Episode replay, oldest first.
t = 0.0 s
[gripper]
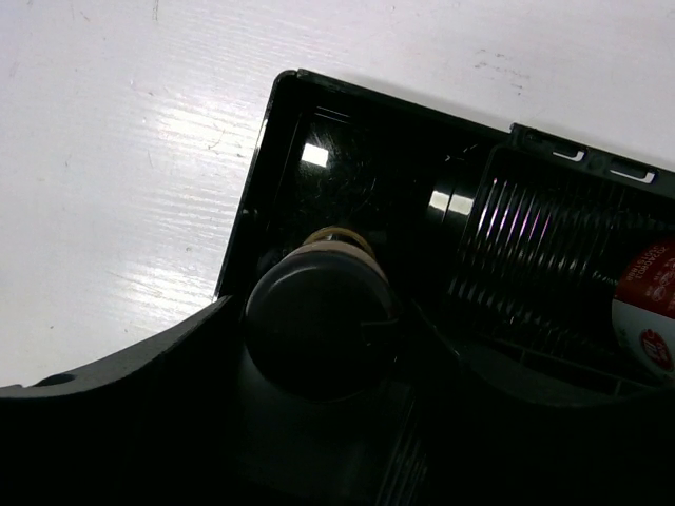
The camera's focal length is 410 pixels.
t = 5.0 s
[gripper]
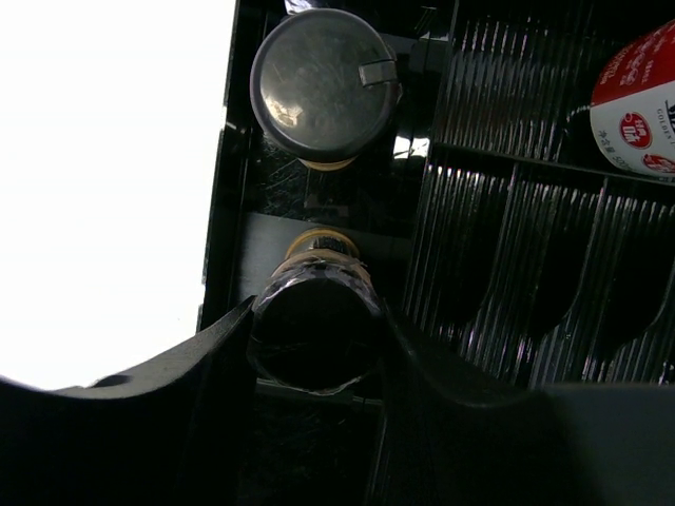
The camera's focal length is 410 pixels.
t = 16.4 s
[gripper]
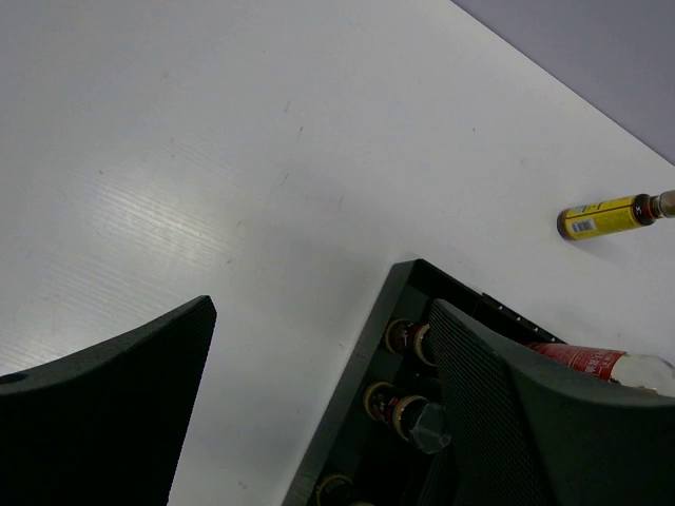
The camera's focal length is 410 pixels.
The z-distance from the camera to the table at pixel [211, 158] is 40.4 centimetres.
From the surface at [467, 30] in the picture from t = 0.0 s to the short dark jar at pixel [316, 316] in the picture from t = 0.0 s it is 16.5 centimetres.
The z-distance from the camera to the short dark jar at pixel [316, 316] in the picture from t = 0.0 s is 10.3 centimetres.
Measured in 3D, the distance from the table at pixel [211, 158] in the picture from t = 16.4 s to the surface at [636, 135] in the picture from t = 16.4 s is 61.8 centimetres.
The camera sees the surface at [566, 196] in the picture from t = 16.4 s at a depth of 55.1 centimetres.
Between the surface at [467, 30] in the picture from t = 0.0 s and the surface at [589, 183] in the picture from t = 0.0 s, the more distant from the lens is the surface at [467, 30] in the picture from t = 0.0 s.
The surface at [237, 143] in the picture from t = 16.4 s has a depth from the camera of 41.4 centimetres.
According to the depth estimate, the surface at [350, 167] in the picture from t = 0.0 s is 19.6 centimetres from the camera.
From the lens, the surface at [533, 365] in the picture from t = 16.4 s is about 8.6 centimetres away.
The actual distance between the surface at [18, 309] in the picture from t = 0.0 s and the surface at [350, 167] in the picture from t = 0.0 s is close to 19.6 centimetres.
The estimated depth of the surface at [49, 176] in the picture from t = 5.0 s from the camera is 21.7 centimetres.
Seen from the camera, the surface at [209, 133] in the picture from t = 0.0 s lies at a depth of 20.6 centimetres.
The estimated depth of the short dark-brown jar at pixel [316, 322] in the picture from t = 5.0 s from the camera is 11.5 centimetres.
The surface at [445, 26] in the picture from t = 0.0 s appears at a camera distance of 19.3 centimetres.
